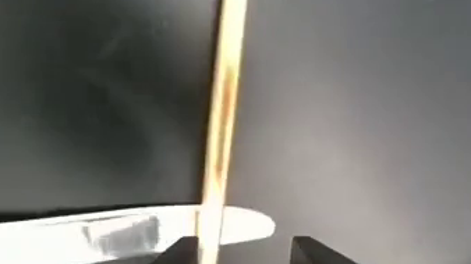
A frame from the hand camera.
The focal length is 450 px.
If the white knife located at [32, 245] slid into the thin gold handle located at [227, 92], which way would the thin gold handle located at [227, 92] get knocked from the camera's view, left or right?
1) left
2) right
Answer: 2) right
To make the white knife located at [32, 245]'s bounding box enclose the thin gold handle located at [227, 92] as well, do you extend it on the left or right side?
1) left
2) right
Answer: 2) right
